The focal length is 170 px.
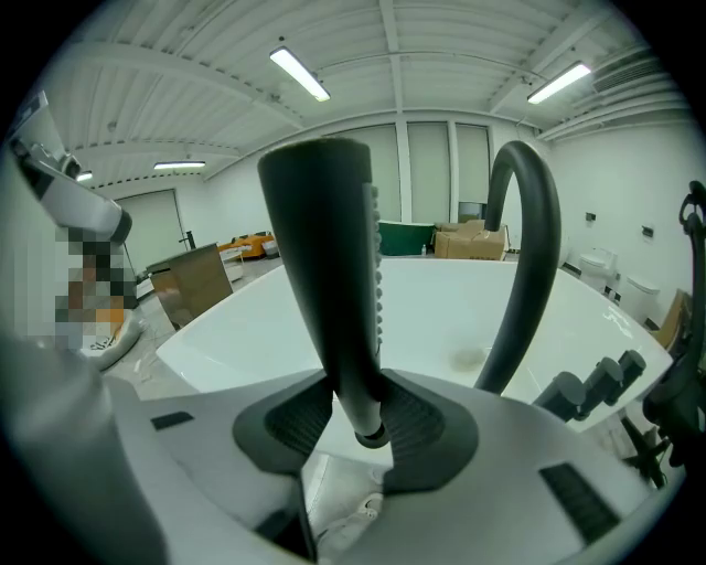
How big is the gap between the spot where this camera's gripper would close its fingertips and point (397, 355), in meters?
0.813

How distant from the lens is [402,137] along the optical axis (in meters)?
2.577

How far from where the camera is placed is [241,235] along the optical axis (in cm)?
428.1

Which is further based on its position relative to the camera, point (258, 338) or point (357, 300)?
point (258, 338)

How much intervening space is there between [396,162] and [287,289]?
3.526 meters

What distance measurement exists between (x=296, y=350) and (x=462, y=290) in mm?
848

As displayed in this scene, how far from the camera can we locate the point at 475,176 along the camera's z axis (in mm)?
2604

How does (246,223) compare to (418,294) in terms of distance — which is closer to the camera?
(418,294)

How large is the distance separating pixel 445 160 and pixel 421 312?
11.725 feet

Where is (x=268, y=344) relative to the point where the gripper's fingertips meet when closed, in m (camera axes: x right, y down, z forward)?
(-0.363, 0.197, 0.535)

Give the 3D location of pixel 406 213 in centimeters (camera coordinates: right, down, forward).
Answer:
(105.9, -150.9, 322.3)

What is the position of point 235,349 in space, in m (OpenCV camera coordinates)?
(-0.434, 0.229, 0.506)

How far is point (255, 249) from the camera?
372.2 cm

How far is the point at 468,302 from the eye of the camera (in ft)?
2.275

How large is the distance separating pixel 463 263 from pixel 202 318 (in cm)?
103.6

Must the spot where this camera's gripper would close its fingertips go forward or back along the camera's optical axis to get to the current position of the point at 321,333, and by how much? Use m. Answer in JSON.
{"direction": "back", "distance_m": 0.028}

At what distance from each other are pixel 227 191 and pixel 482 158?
6411mm

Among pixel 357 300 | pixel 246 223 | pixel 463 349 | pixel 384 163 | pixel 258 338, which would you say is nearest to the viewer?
pixel 357 300

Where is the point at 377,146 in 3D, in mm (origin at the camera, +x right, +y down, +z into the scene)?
(459, -2884, 2829)

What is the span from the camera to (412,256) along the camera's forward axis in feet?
9.476

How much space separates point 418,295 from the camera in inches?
29.81

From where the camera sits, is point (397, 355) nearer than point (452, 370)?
No

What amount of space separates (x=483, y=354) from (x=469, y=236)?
1.750m

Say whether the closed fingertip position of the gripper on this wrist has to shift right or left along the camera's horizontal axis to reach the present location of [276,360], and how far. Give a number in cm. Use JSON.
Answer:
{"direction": "left", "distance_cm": 34.1}

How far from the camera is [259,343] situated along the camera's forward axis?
0.604 metres

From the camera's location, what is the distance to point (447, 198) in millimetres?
2967

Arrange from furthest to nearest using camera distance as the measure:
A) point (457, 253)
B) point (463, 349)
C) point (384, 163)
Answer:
point (384, 163) > point (457, 253) > point (463, 349)
